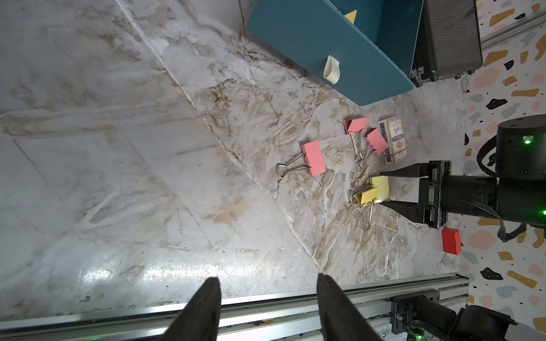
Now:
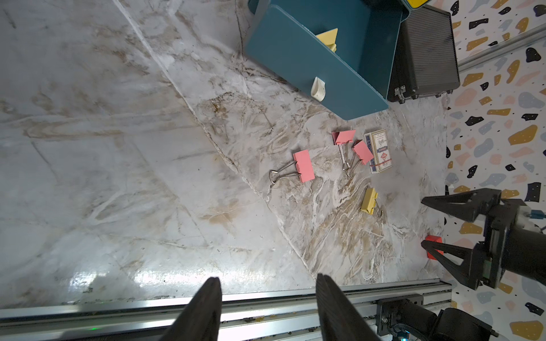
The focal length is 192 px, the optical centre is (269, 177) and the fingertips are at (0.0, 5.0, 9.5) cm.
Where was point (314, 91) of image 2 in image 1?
[328, 72]
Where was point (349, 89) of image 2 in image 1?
[368, 67]
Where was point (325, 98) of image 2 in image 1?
[340, 80]
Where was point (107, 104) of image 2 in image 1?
[95, 95]
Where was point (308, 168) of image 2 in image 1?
[319, 160]
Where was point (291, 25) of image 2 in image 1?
out of view
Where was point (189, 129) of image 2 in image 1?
[188, 121]
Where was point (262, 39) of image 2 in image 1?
[267, 12]
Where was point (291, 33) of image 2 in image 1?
[301, 1]
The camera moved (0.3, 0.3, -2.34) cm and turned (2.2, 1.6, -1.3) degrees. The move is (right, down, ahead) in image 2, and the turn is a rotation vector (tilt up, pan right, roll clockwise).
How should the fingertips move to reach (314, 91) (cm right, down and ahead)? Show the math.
In image 1: (328, 72)
Lens distortion: small
Corrected for the turn = (328, 72) rotated by (-2.2, -1.6, 1.3) degrees = (323, 83)
Shift in x = 323 − 314 = 9 px, too small to triangulate
Estimated depth ≈ 22.8 cm
Right of the camera ≈ 5.4 cm
Down from the camera ≈ -9.6 cm
From the fingertips = (right, down, depth) − fingertips = (5.4, -9.6, 22.8) − (0.0, 5.0, 9.5) = (5.4, -14.6, 13.3) cm
Between the fingers? no
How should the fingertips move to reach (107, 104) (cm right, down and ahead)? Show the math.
In image 1: (95, 95)
Lens distortion: small
Corrected for the turn = (95, 95) rotated by (-2.2, -1.6, 1.3) degrees = (90, 98)
Shift in x = 90 − 107 = -17 px
Pixels from centre = 90 − 269 = -179 px
Depth = (focal length × move right − pixels from centre × move ahead) ÷ shift = (192 × 0.3 − (-179) × (-2.34)) ÷ (-17) = (57.6 − 418.86) ÷ (-17) = -361.26 ÷ (-17) = 21.3 cm
Right of the camera ≈ -18.1 cm
Down from the camera ≈ -7.6 cm
From the fingertips = (right, down, depth) − fingertips = (-18.1, -7.6, 21.3) − (0.0, 5.0, 9.5) = (-18.1, -12.6, 11.8) cm
Between the fingers? no
